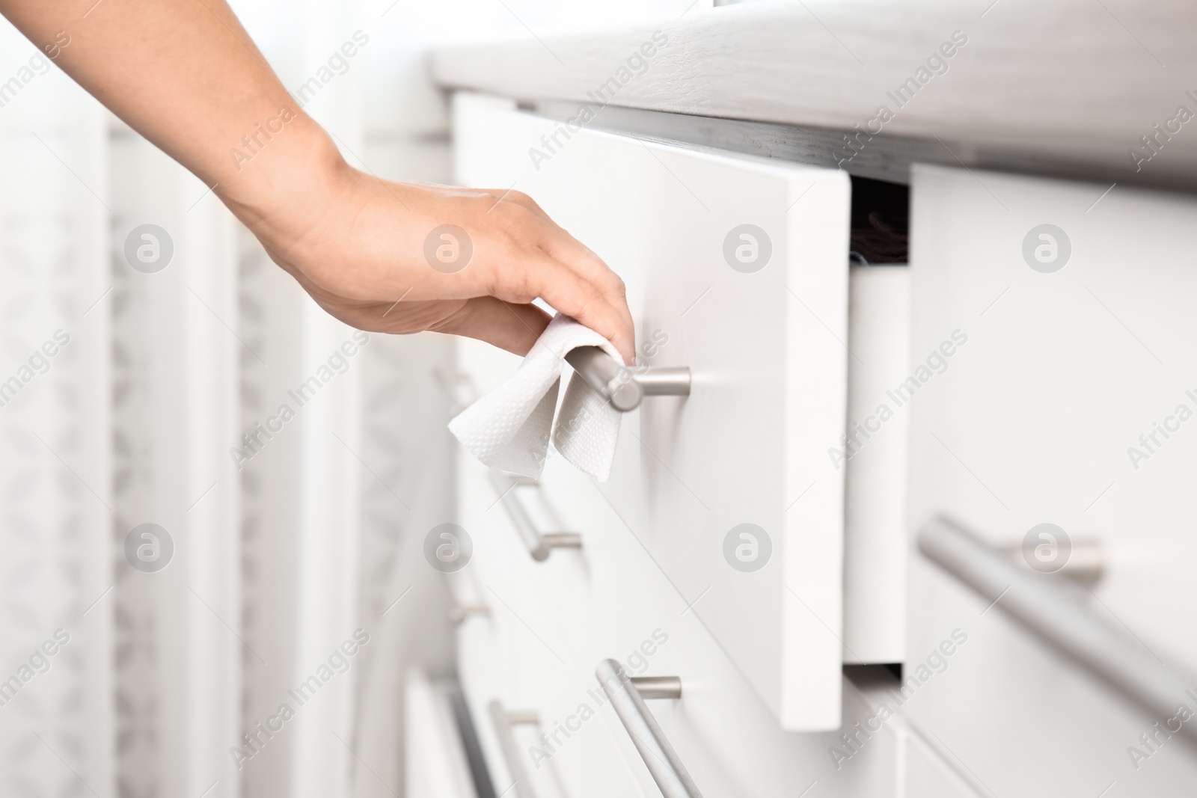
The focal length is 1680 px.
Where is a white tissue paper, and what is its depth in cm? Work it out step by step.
Pixel: (534, 407)
Opposite edges: (478, 458), (622, 358)
Size in the image = √((622 - 478)² + (458 - 358)²) = 175 px
Real size ≈ 7.5 cm
Depth = focal length × real size / size in the image = 1680 × 7.5 / 175 = 72.0 cm
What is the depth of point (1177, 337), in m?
0.479
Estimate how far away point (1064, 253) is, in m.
0.515
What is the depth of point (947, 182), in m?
0.564
